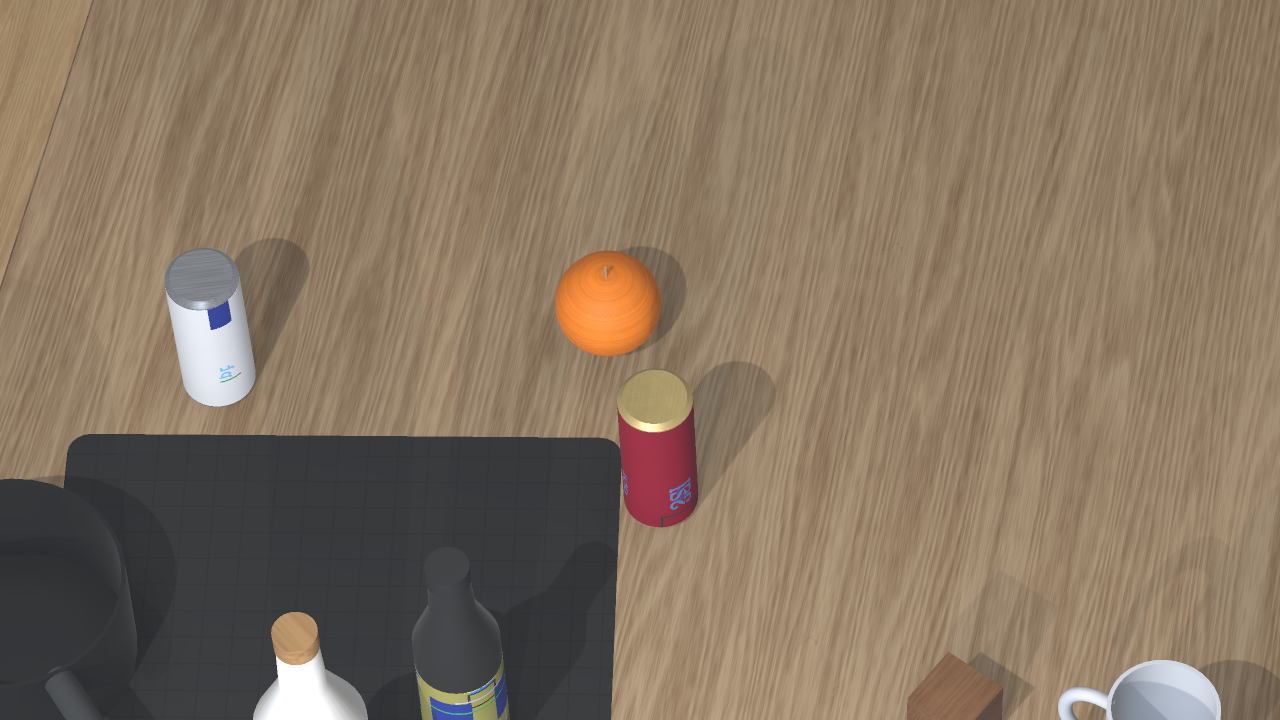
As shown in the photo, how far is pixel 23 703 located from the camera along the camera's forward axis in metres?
3.825

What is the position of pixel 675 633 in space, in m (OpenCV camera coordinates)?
(0.025, 0.192, 3.919)

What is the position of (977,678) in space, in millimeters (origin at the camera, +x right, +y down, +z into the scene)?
(232, 219, 3836)

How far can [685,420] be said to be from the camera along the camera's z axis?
3.865 metres

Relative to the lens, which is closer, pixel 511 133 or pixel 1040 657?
pixel 1040 657

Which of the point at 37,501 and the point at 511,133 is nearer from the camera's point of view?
the point at 37,501

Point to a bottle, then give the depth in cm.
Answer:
(457,647), 373.1 cm

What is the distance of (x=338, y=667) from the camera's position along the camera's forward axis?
12.840ft

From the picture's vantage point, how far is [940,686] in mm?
3833

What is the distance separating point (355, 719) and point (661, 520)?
37.8cm

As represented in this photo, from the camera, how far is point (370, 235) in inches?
162.11

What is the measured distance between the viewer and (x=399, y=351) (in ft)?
13.319

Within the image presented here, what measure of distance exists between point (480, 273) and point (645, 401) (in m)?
0.274

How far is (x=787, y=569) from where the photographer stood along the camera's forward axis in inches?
155.30

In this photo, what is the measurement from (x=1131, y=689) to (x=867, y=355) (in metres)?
0.375

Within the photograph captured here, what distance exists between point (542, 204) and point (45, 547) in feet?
1.510

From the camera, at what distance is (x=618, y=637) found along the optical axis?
3919 millimetres
